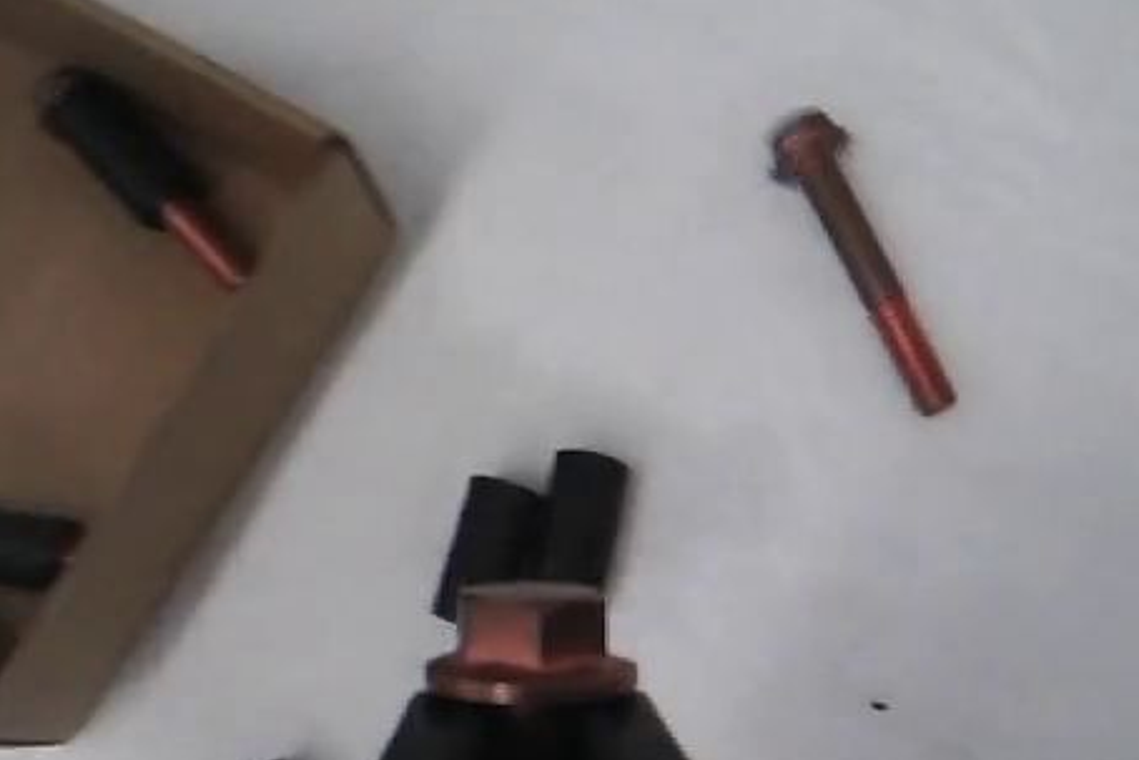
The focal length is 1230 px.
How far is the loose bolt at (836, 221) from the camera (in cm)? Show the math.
True span ≈ 7.9 cm
Endpoints: (793, 117), (914, 406)
Span in pixels = √((914 - 793)² + (406 - 117)²) = 313 px
Distance = focal length · true span / span in pixels = 1230 · 7.9 / 313 = 31.0 cm
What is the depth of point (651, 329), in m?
0.312
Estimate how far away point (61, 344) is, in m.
0.328
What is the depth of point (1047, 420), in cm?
29.6
